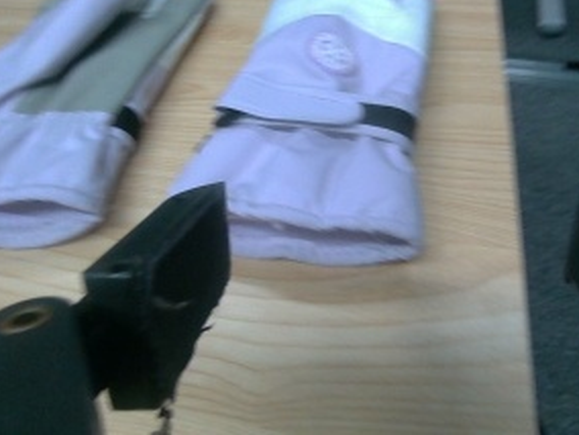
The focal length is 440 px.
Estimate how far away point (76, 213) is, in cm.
20.1
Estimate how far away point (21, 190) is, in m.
0.194
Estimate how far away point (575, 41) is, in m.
1.264
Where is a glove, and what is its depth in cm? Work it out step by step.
Position in the image: (308, 148)
Opposite edges: (216, 106), (416, 115)
Size in the image = √((416 - 216)² + (115 - 106)²) = 200 px
True size ≈ 9.5 cm
Distance = focal length · true size / size in the image = 440 · 9.5 / 200 = 20.9 cm
